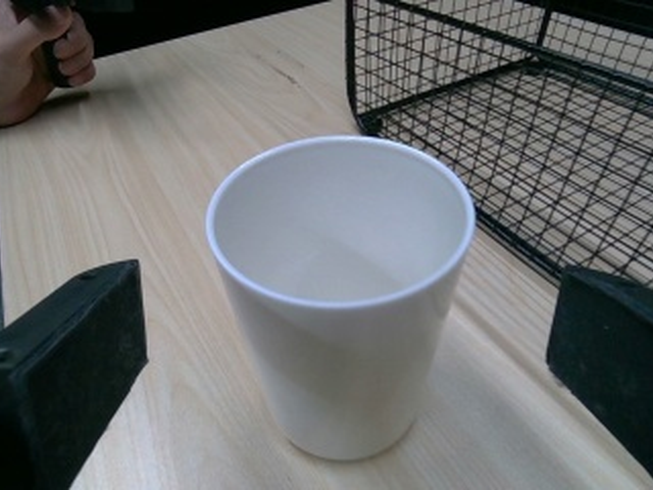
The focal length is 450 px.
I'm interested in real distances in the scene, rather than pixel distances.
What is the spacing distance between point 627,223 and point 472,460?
17.5cm

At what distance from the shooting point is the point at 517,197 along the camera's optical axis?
283mm

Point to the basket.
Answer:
(562, 101)

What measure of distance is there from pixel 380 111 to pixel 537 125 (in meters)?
0.12

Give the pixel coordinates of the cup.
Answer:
(339,297)

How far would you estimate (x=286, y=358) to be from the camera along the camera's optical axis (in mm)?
121

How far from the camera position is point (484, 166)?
12.09 inches

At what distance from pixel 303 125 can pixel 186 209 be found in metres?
0.13

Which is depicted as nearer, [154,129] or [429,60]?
[154,129]

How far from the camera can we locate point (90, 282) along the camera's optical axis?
0.258 ft

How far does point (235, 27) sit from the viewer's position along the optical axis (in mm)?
537

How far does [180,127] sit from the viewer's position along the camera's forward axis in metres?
0.36

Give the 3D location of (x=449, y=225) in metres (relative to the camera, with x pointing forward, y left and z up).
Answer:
(0.134, -0.036, 0.006)

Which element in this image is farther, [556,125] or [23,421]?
[556,125]

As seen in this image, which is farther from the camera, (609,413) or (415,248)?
(415,248)

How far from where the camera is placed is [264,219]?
0.492ft

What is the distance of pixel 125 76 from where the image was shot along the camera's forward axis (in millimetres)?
445

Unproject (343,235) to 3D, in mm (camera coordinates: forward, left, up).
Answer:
(168, -6, 3)
